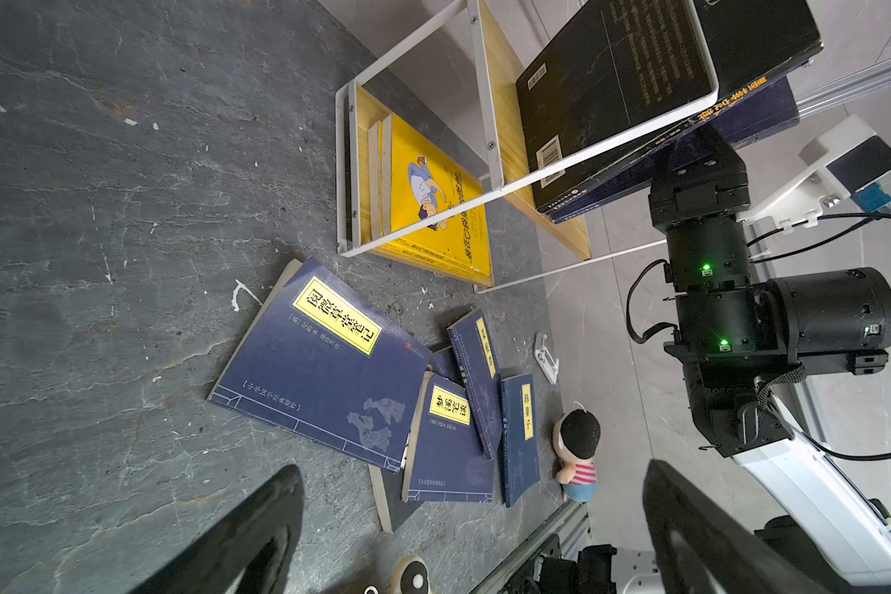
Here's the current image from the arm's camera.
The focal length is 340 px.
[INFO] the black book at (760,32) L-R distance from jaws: right by 7.1 inches
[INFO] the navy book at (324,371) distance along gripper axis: 7.7 inches
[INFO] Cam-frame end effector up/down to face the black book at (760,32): up
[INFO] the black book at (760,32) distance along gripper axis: 7.6 inches
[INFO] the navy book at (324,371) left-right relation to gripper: left
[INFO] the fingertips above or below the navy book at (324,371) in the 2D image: below
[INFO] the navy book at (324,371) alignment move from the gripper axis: left by 5.4 inches / down by 4.7 inches
